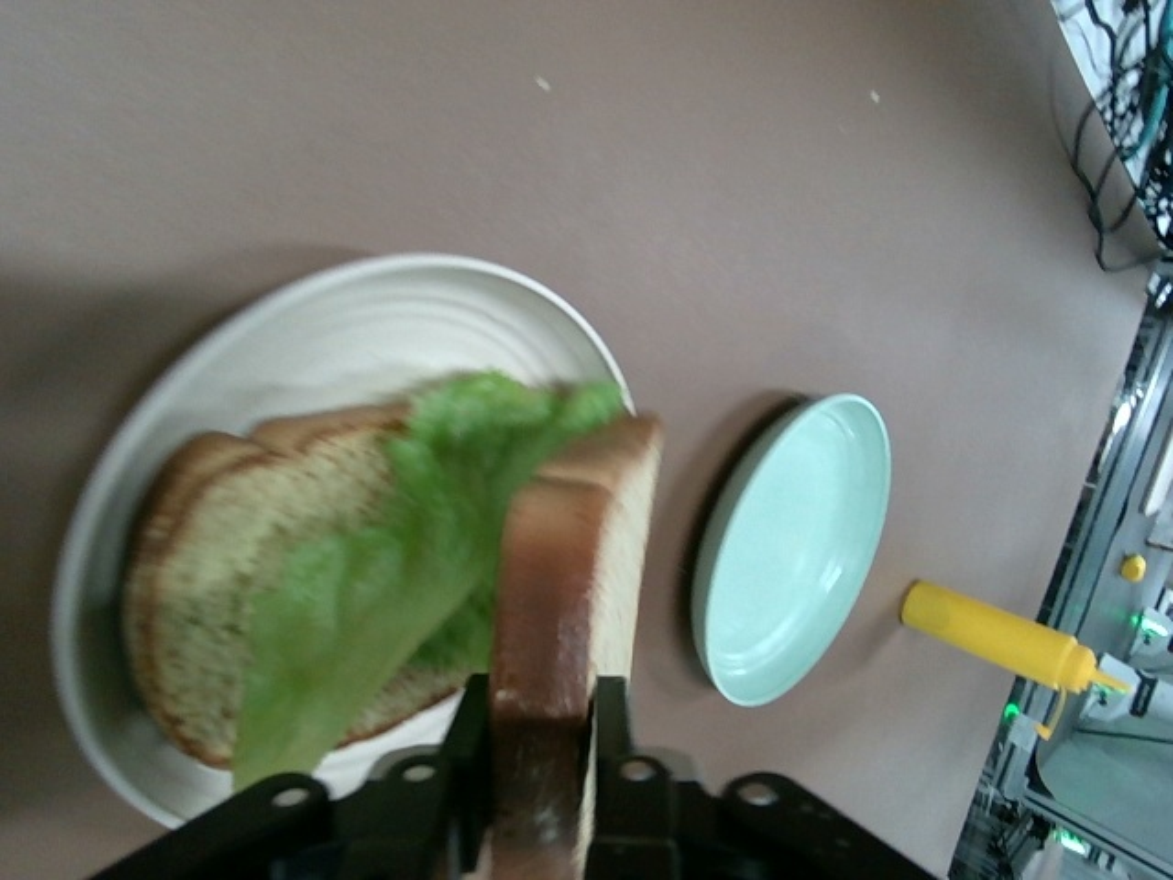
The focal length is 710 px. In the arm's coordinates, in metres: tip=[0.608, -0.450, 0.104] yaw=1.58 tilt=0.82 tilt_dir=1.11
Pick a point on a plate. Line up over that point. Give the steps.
Plate: at (792, 530)
Going straight down, the gripper lands at: (410, 603)
Gap right in the image ≈ 0.290 m
Gap up in the image ≈ -0.117 m (measured parallel to the ground, though from here the point appears above the landing spot)
Image right, in the arm's axes = (cos(yaw), sin(yaw)) = (cos(1.58), sin(1.58)) = (-0.009, 1.000)
Image up, in the arm's axes = (-sin(yaw), cos(yaw)) = (-1.000, -0.009)
Move = gap right × image right + gap up × image up = 0.290 × (-0.009, 1.000) + (-0.117) × (-1.000, -0.009) = (0.114, 0.291) m
Goal = tip + move = (0.608, -0.450) + (0.114, 0.291) = (0.722, -0.159) m
Distance to move = √(0.114² + 0.291²) = 0.313 m
Already lined up (within 0.02 m)? 0.313 ≥ 0.02, so no
